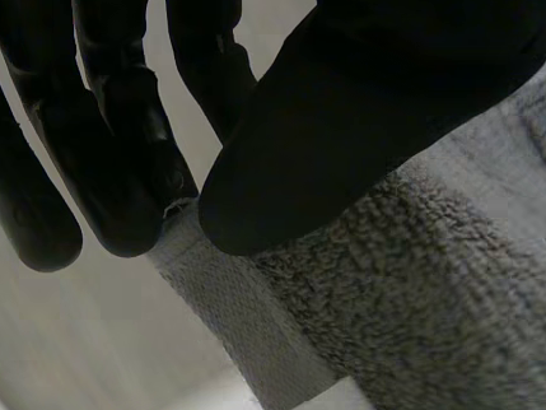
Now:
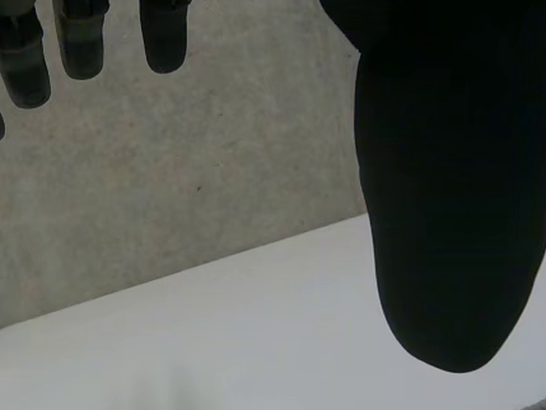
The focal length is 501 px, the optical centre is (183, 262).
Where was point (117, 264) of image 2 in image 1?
[196, 359]
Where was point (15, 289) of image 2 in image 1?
out of view
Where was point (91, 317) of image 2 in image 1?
out of view
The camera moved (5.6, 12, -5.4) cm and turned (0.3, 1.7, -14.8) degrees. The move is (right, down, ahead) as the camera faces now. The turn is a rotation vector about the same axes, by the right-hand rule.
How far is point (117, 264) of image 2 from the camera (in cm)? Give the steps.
Match in image 1: (196, 359)
Lens distortion: small
Without the rotation = (196, 359) rotated by (-0.3, -1.7, 14.8) degrees = (156, 360)
Disparity in y = 360 - 264 = 96 px
Pixels from centre = 360 - 262 = 98 px
Depth = (focal length * move down - pixels from centre * move ahead) / disparity = (501 * 12 - 98 * (-5.4)) / 96 = (6012 - (-529.2)) / 96 = 6541.2 / 96 = 68.1 cm
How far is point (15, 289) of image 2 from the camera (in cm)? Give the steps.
Match in image 1: out of view, so can't triangulate
Estimated depth: about 68.0 cm
